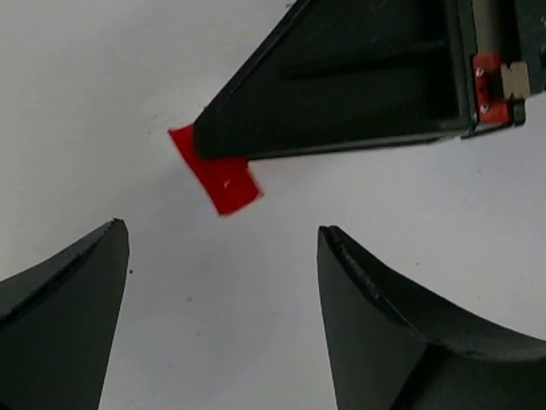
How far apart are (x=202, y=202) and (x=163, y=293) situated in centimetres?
6.3

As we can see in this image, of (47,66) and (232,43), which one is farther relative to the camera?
(232,43)

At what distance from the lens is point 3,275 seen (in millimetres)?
286

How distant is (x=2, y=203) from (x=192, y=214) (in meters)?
0.11

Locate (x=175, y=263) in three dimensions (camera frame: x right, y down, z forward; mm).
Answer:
(-62, 37, 331)

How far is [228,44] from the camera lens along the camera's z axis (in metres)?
0.36

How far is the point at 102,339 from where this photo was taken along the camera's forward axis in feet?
0.42

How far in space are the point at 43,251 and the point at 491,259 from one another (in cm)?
35.2

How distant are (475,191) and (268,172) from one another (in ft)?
0.64

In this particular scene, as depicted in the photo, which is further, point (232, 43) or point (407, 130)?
point (232, 43)

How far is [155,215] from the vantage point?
1.074ft

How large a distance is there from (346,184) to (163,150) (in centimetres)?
14.0

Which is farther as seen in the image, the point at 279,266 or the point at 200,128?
the point at 279,266

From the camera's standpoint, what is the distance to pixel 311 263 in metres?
0.37

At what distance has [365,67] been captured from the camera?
153 mm

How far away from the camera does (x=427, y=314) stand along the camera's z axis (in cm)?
8.7

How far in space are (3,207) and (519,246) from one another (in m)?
0.41

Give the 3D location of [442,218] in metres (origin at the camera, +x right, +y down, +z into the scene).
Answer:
(0.136, 0.010, 0.431)

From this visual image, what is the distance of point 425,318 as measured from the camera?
85mm

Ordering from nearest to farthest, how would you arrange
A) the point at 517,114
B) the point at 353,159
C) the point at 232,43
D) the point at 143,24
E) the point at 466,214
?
1. the point at 517,114
2. the point at 143,24
3. the point at 232,43
4. the point at 353,159
5. the point at 466,214

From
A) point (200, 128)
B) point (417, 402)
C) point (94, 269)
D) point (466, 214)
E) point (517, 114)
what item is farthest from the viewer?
point (466, 214)

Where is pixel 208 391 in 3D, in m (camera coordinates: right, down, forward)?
(-0.041, 0.117, 0.334)

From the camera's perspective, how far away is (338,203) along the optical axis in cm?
38.8
